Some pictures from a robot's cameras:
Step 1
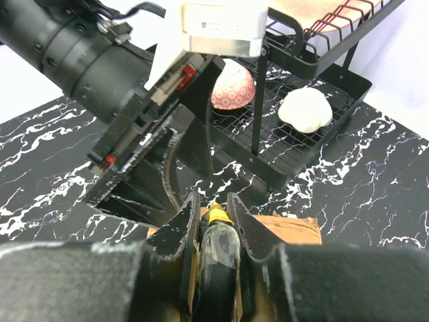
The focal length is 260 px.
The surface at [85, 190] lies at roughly 0.450 m from the camera.
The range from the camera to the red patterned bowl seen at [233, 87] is 0.491 m.
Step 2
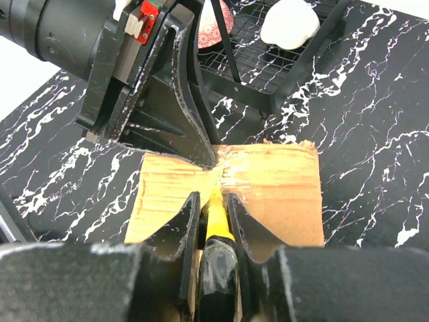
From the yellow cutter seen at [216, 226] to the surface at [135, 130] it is 0.116 m.
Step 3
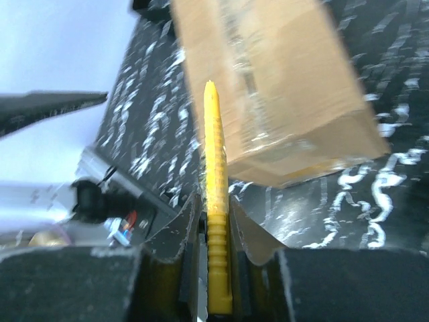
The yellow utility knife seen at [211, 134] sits 0.124 m from the camera.
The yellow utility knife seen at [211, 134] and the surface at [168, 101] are 0.496 m apart.
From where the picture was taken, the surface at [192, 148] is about 0.524 m away.
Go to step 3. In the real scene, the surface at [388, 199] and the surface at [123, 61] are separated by 0.719 m, point to point.
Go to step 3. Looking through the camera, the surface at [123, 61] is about 0.740 m away.
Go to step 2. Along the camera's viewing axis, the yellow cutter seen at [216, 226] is 0.092 m out.
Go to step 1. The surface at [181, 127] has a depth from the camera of 0.133 m.
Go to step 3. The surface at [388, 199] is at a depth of 0.311 m.
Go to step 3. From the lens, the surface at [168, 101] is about 0.591 m away.
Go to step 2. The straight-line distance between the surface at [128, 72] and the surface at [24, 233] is 0.439 m.
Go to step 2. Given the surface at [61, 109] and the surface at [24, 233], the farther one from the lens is the surface at [61, 109].
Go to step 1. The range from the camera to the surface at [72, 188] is 0.454 m.
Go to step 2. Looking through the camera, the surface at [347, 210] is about 0.341 m away.
